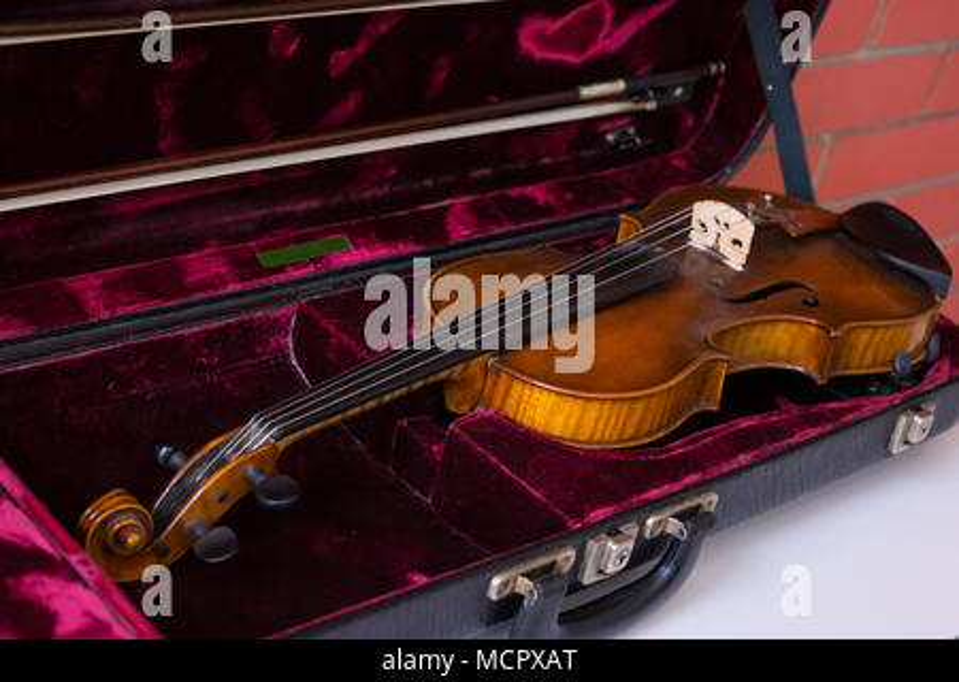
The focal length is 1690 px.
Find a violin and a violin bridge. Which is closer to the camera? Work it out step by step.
Violin: pixel (642, 359), depth ~ 82.7 cm
Violin bridge: pixel (721, 233), depth ~ 91.3 cm
Depths: 82.7 < 91.3
Closer to the camera: violin
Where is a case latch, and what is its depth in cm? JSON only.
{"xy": [529, 574], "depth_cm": 75.2}
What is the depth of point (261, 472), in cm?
75.1
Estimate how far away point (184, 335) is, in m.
0.867
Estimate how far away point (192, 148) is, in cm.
88.6
